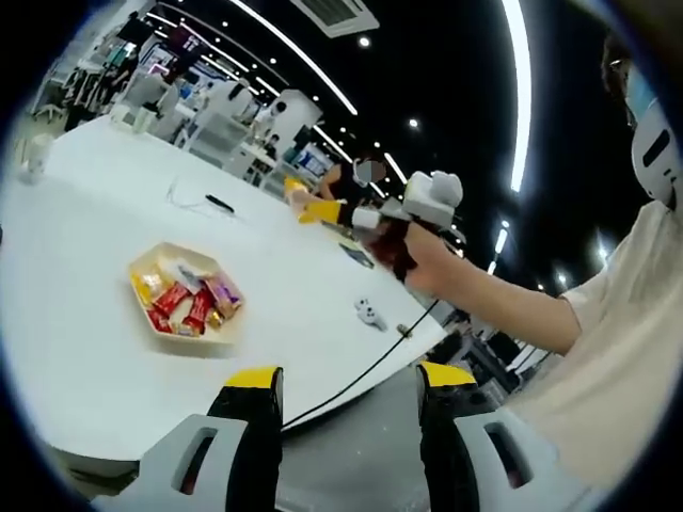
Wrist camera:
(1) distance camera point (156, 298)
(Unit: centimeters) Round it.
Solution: 23
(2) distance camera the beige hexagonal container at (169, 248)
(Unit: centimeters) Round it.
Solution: 31
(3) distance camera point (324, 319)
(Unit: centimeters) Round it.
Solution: 59
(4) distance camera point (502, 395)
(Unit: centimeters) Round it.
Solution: 180
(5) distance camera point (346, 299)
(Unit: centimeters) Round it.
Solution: 81
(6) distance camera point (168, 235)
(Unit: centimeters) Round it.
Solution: 37
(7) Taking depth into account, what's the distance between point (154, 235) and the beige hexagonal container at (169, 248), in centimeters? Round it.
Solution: 8
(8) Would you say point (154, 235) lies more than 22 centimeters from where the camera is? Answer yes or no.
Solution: yes
